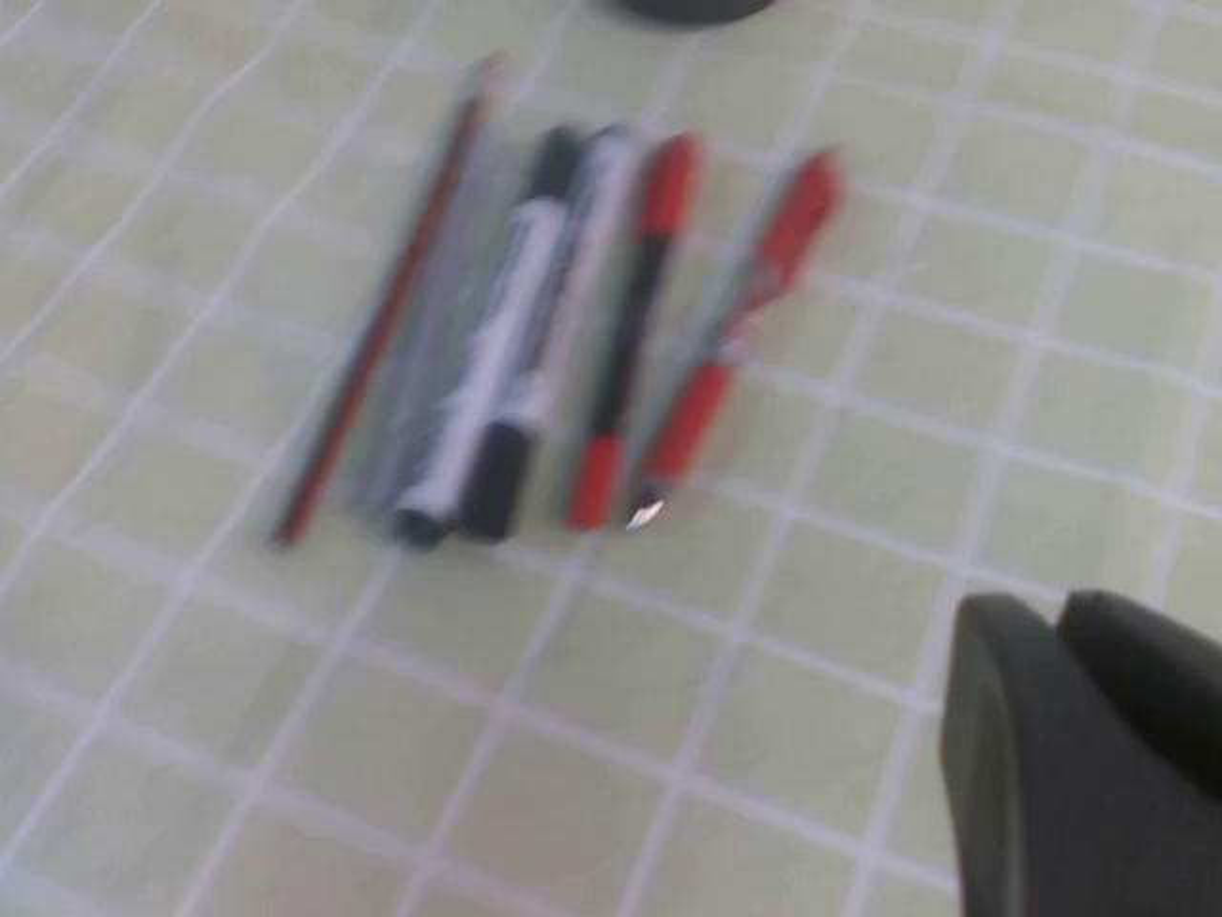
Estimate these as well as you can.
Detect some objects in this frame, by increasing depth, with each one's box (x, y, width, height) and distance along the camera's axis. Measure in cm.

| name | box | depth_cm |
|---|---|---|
| white and black marker | [395, 128, 187, 420] | 30.3 |
| white and black marker | [460, 126, 178, 415] | 31.7 |
| gray pen | [365, 122, 137, 392] | 35.5 |
| red pen | [628, 151, 214, 380] | 36.0 |
| red and black marker | [569, 134, 136, 395] | 36.5 |
| dark red pencil | [271, 55, 233, 493] | 39.3 |

